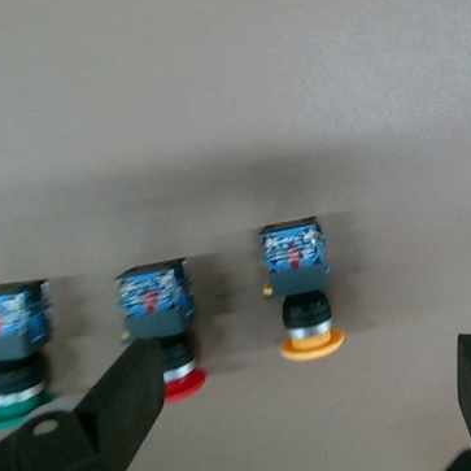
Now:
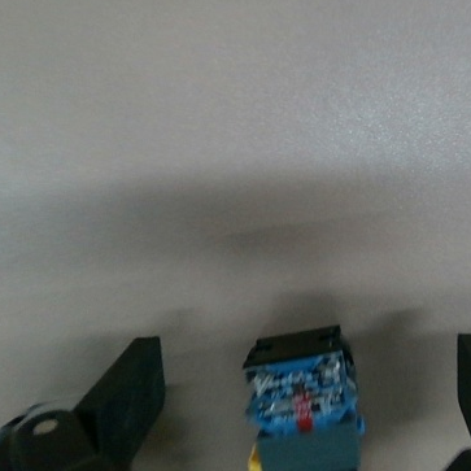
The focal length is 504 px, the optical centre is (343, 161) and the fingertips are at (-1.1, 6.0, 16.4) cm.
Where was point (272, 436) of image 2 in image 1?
[277, 271]
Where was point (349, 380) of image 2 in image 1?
[319, 242]
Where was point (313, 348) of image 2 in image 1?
[298, 224]
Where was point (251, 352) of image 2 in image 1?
[263, 228]
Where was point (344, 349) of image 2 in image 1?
[317, 225]
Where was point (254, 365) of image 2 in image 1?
[265, 233]
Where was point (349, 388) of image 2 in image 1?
[320, 246]
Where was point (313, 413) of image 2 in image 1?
[299, 258]
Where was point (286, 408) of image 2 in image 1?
[284, 255]
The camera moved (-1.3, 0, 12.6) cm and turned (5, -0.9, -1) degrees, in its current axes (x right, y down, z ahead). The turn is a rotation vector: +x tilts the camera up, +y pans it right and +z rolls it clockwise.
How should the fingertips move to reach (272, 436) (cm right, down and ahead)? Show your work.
Match in image 1: (277, 271)
Lens distortion: small
Corrected for the turn = (277, 271) rotated by (-5, 0.9, 1) degrees = (281, 317)
Parallax in y = 317 - 436 = -119 px
Pixels from centre = 317 - 161 = 156 px
Depth = (focal length × move down - pixels from centre × move ahead) / parallax = (504 × 0 - 156 × 12.6) / (-119) = (0 - 1965.6) / (-119) = -1965.6 / (-119) = 16.5 cm
Right of the camera = (x - centre x) × depth / focal length = (272 - 343) × 16.5 / 504 = -2.3 cm
Down from the camera = (y - centre y) × depth / focal length = (436 - 161) × 16.5 / 504 = 9.0 cm
Offset = (right, down, depth) - fingertips = (-2.3, 9.0, 16.5) - (-1.1, 6.0, 16.4) = (-1.2, 3.0, 0.1) cm
If I closed now, would that point be between the fingertips? no
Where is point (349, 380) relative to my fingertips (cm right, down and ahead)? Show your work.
Match in image 1: (319, 242)
Lens distortion: small
Corrected for the turn = (319, 242) rotated by (-5, 0.9, 1) degrees = (325, 287)
Parallax in y = 287 - 380 = -93 px
Pixels from centre = 287 - 161 = 126 px
Depth = (focal length × move down - pixels from centre × move ahead) / parallax = (504 × 0 - 126 × 12.6) / (-93) = (0 - 1587.6) / (-93) = -1587.6 / (-93) = 17.1 cm
Right of the camera = (x - centre x) × depth / focal length = (349 - 343) × 17.1 / 504 = 0.2 cm
Down from the camera = (y - centre y) × depth / focal length = (380 - 161) × 17.1 / 504 = 7.4 cm
Offset = (right, down, depth) - fingertips = (0.2, 7.4, 17.1) - (-1.1, 6.0, 16.4) = (1.3, 1.4, 0.7) cm
If I closed now, would that point be between the fingertips? maybe
